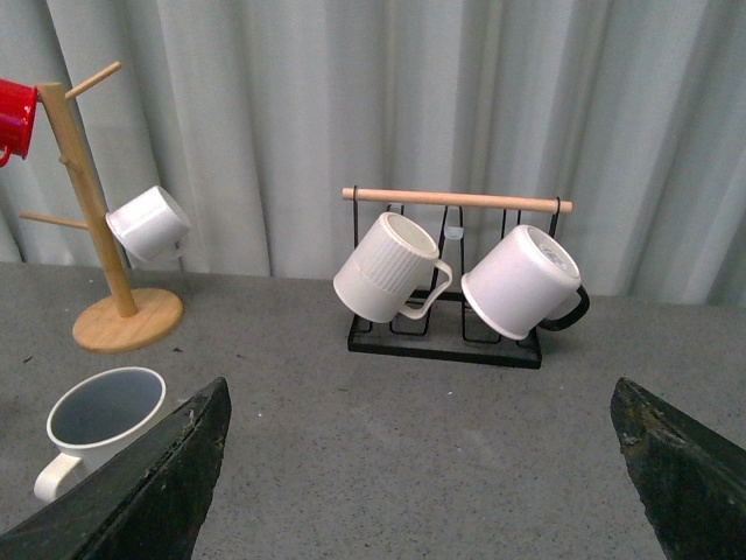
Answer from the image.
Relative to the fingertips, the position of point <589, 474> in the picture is lower.
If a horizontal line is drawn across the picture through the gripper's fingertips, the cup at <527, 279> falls above it.
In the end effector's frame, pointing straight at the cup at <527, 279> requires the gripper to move down.
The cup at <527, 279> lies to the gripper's right.
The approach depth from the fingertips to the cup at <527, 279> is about 0.31 m.
